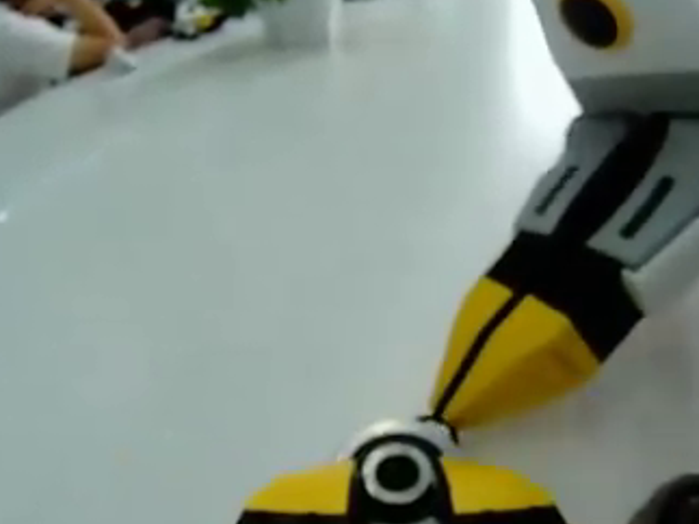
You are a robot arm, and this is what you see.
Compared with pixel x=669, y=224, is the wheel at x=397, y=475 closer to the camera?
no
